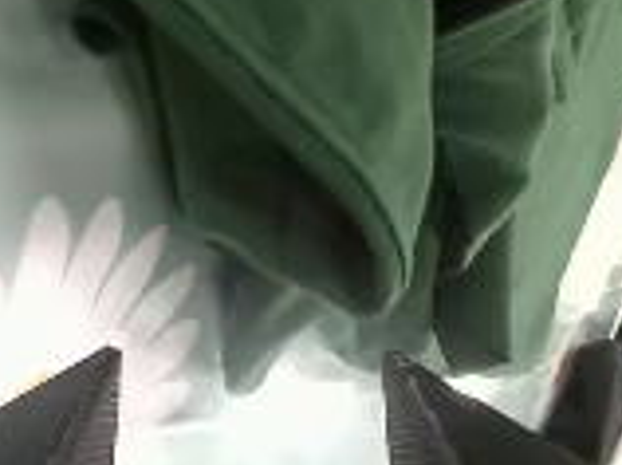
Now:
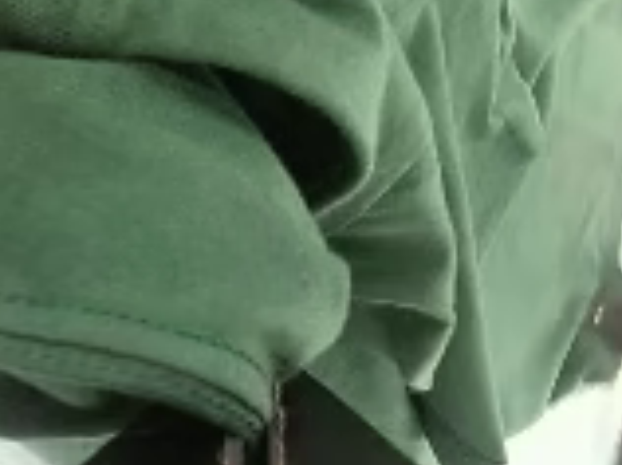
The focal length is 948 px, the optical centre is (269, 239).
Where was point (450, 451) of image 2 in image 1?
[458, 345]
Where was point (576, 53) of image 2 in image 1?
[602, 26]
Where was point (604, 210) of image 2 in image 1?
[587, 188]
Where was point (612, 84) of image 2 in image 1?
[618, 70]
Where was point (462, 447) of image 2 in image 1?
[469, 342]
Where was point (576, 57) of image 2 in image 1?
[601, 30]
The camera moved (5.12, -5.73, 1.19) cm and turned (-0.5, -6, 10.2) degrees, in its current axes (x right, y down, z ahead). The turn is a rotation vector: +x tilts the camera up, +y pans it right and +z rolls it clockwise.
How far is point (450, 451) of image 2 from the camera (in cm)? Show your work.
In image 1: (458, 345)
Lens distortion: small
With the camera's turn undone = (458, 345) rotated by (0.5, 6, -10.2) degrees = (579, 294)
Shift in y = 294 - 451 = -157 px
Pixels from centre = 294 - 239 = 55 px
Depth = (focal length * move down - pixels from centre * move ahead) / shift = (948 * (-5.73) - 55 * 1.19) / (-157) = (-5432.04 - 65.45) / (-157) = -5497.49 / (-157) = 35.0 cm
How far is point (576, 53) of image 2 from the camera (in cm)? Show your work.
In image 1: (602, 26)
Lens distortion: small
With the camera's turn undone = (602, 26) rotated by (0.5, 6, -10.2) degrees = (672, -59)
Shift in y = -59 - 53 = -112 px
Pixels from centre = -59 - 239 = -298 px
Depth = (focal length * move down - pixels from centre * move ahead) / shift = (948 * (-5.73) - (-298) * 1.19) / (-112) = (-5432.04 - (-354.62)) / (-112) = -5077.42 / (-112) = 45.3 cm
